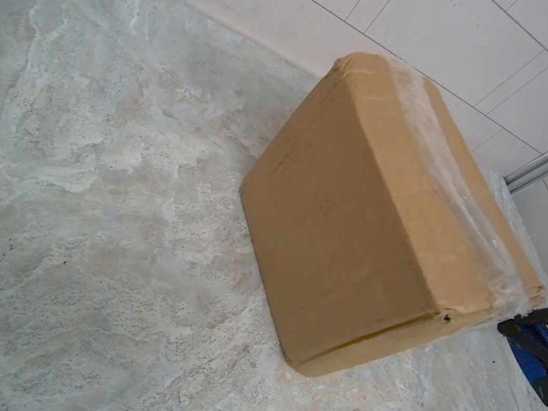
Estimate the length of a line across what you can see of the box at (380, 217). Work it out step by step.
Physical span ≈ 18.1 cm
Endpoints: (333, 66), (420, 344)
Apparent span = √((420 - 333)² + (344 - 66)²) = 291 px
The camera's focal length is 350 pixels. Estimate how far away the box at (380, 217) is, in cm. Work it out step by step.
Distance = focal length × physical span / apparent span = 350 × 18.1 / 291 = 21.8 cm
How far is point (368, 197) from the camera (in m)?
0.222
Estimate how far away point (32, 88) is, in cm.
29.6
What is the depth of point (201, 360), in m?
0.269
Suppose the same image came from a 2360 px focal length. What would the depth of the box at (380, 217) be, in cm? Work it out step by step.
Distance = focal length × physical span / apparent span = 2360 × 18.1 / 291 = 146.8 cm
